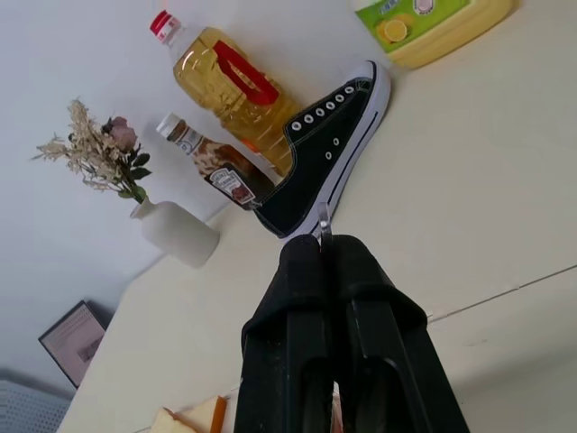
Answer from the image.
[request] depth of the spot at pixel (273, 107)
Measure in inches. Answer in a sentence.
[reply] Along the camera's viewing axis, the spot at pixel (273, 107) is 19.0 in out.
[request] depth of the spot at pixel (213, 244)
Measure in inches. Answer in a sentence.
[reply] Along the camera's viewing axis, the spot at pixel (213, 244) is 23.9 in out.
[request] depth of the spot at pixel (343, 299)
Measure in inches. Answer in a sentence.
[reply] Along the camera's viewing axis, the spot at pixel (343, 299) is 2.6 in out.
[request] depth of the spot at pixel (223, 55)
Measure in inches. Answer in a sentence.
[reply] Along the camera's viewing axis, the spot at pixel (223, 55) is 17.7 in out.
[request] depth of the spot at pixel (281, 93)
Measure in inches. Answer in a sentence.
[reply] Along the camera's viewing axis, the spot at pixel (281, 93) is 19.2 in out.
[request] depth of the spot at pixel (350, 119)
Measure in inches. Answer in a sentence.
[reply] Along the camera's viewing axis, the spot at pixel (350, 119) is 16.8 in out.
